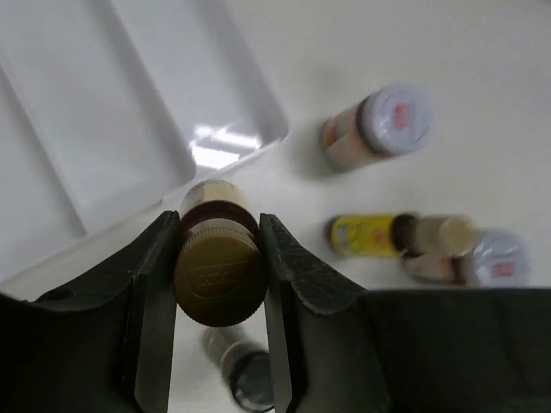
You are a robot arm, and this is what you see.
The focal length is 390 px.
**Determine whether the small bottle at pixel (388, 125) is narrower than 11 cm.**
yep

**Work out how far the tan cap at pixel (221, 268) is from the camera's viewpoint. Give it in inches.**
approximately 4.3 in

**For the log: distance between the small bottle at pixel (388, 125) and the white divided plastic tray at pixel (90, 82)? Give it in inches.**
approximately 10.4 in

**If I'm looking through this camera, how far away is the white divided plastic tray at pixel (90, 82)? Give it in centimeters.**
approximately 35.4 cm

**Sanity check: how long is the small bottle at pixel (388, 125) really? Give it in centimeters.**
approximately 10.5 cm

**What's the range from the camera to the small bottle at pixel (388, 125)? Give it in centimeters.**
approximately 32.2 cm

